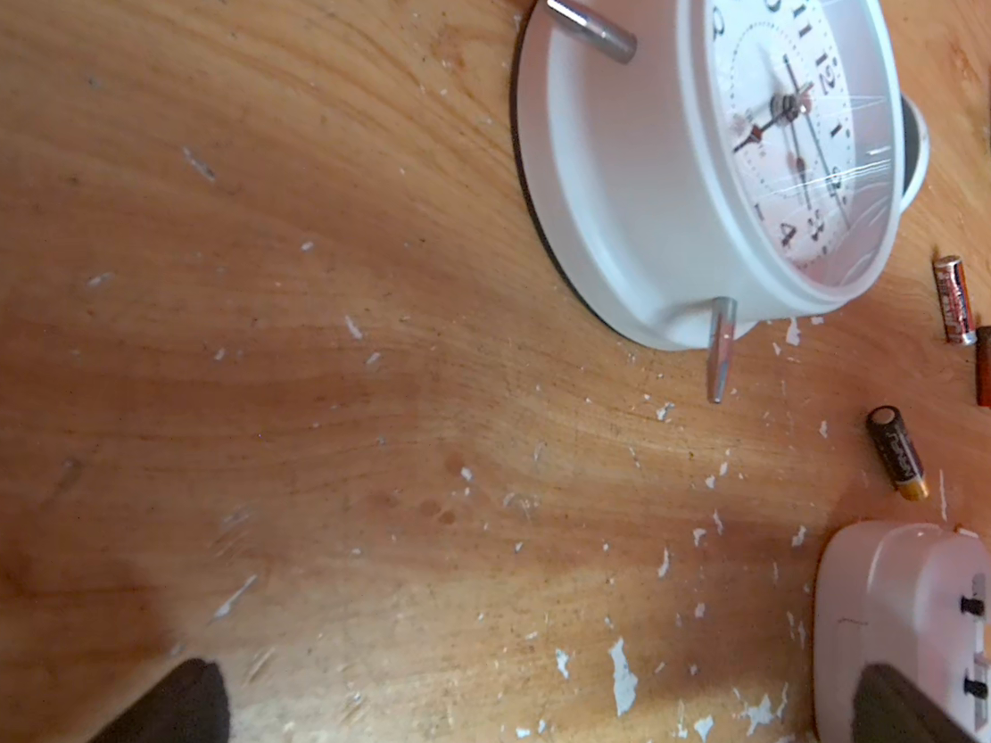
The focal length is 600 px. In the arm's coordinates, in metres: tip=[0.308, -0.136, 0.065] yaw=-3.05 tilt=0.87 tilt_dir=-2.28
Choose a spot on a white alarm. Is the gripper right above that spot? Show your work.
White alarm: at (724, 140)
Spot straight below the gripper: (410, 616)
Error right in the picture: about 0.041 m
Error up in the picture: about 0.095 m
Picture right, in the arm's axes = (cos(yaw), sin(yaw)) = (cos(-3.05), sin(-3.05)) = (-0.996, -0.091)
Picture up, in the arm's axes = (-sin(yaw), cos(yaw)) = (0.091, -0.996)
Move = error right * picture right + error up * picture up = 0.041 * (-0.996, -0.091) + 0.095 * (0.091, -0.996) = (-0.032, -0.098) m
Goal = tip + move = (0.308, -0.136) + (-0.032, -0.098) = (0.276, -0.234) m
Distance to move = sqrt((-0.032)^2 + (-0.098)^2) = 0.103 m
Lined up (within 0.02 m)? 0.103 >= 0.02, so no
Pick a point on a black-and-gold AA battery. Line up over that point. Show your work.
Black-and-gold AA battery: at (885, 426)
Spot straight below the gripper: (410, 616)
Error right in the picture: about 0.228 m
Error up in the picture: about 0.036 m
Picture right, in the arm's axes = (cos(yaw), sin(yaw)) = (cos(-3.05), sin(-3.05)) = (-0.996, -0.091)
Picture up, in the arm's axes = (-sin(yaw), cos(yaw)) = (0.091, -0.996)
Move = error right * picture right + error up * picture up = 0.228 * (-0.996, -0.091) + 0.036 * (0.091, -0.996) = (-0.224, -0.057) m
Goal = tip + move = (0.308, -0.136) + (-0.224, -0.057) = (0.084, -0.193) m
Distance to move = sqrt((-0.224)^2 + (-0.057)^2) = 0.231 m
Lined up already (within 0.02 m)? 0.231 >= 0.02, so no
